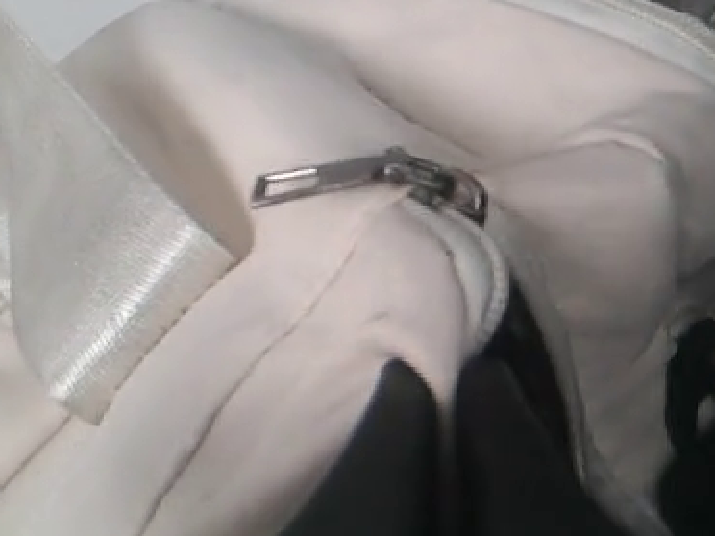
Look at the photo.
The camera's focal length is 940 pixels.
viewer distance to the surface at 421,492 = 9cm.
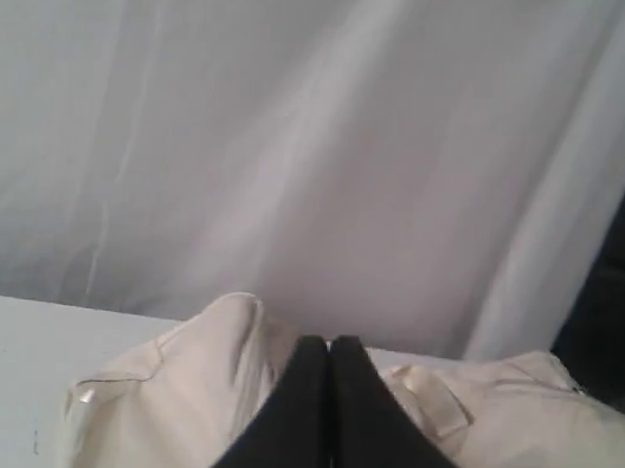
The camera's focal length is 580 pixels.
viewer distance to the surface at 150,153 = 73cm.
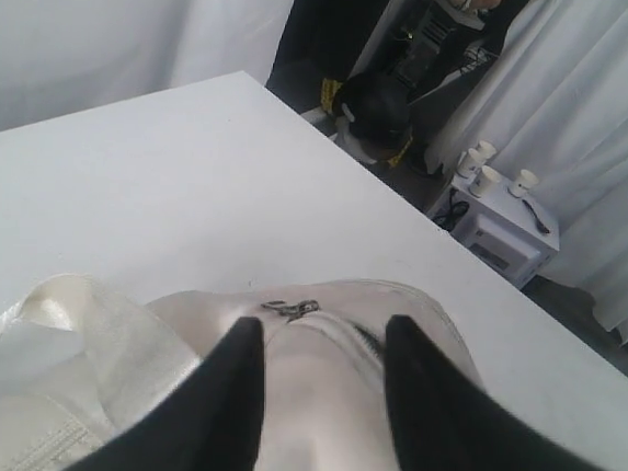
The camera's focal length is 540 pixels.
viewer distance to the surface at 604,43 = 170cm.
